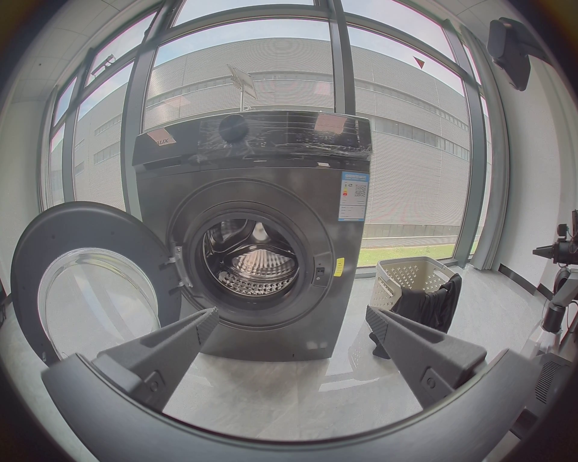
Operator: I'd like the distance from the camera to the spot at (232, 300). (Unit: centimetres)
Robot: About 47 cm.
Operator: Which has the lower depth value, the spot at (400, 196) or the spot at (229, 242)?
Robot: The spot at (229, 242).
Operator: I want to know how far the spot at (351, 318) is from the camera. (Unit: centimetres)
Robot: About 76 cm.
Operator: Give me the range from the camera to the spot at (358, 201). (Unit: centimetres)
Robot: About 34 cm.
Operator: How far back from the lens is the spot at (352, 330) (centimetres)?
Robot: About 69 cm.
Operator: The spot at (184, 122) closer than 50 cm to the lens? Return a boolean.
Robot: True
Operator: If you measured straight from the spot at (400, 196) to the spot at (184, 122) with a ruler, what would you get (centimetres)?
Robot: About 129 cm.
